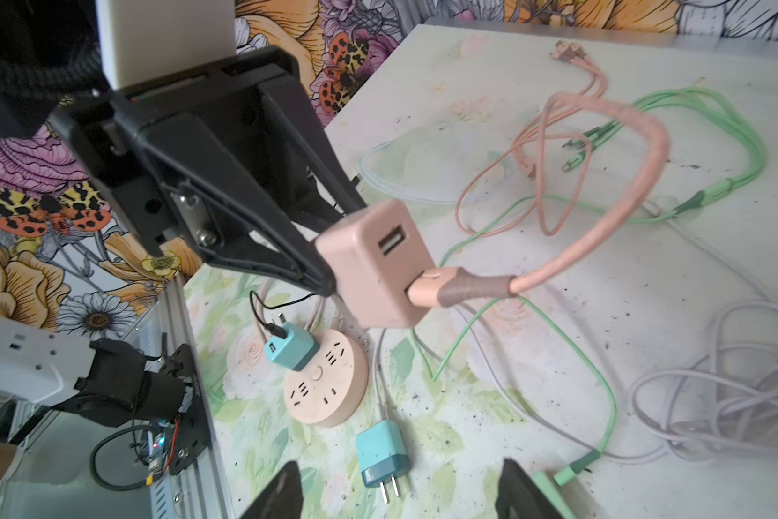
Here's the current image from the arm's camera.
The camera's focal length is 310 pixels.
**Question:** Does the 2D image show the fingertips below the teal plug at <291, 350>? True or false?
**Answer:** True

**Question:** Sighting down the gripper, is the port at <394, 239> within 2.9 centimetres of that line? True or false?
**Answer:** False

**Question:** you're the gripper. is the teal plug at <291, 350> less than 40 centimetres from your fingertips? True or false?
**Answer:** True

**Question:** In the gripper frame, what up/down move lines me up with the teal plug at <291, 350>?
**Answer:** Down by 11.7 centimetres

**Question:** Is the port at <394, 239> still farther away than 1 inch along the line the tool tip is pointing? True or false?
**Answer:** True

